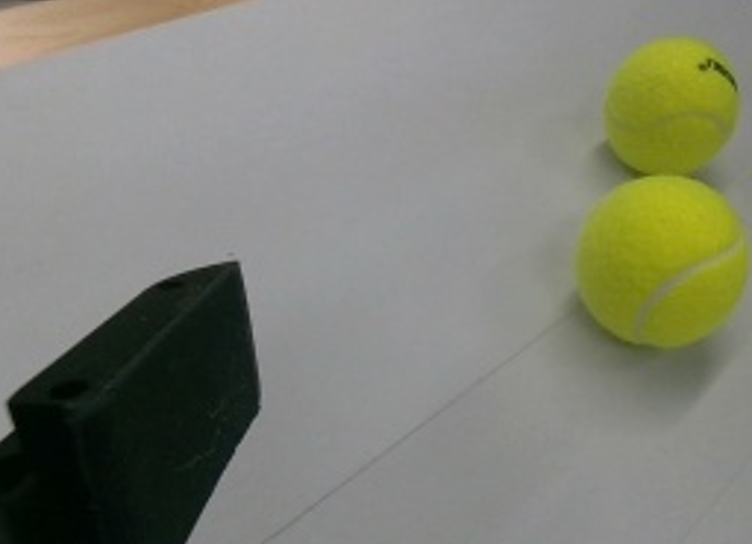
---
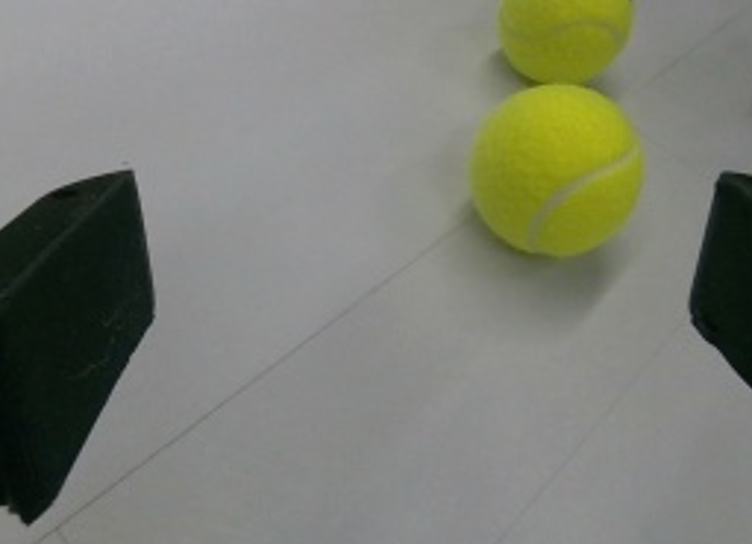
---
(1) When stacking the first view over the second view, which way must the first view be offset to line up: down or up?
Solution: Up.
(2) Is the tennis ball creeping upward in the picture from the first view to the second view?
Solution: Yes.
